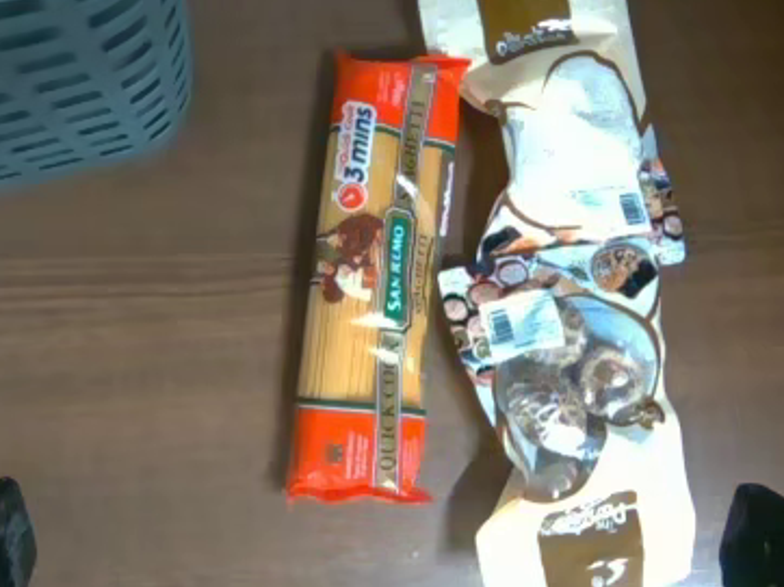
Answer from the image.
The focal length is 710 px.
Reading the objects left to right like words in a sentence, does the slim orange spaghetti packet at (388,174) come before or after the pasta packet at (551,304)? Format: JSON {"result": "before"}
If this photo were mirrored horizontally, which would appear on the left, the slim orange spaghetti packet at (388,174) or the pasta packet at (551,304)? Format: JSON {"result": "the pasta packet"}
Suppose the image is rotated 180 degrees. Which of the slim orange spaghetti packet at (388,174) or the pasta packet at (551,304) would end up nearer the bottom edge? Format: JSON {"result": "the slim orange spaghetti packet"}
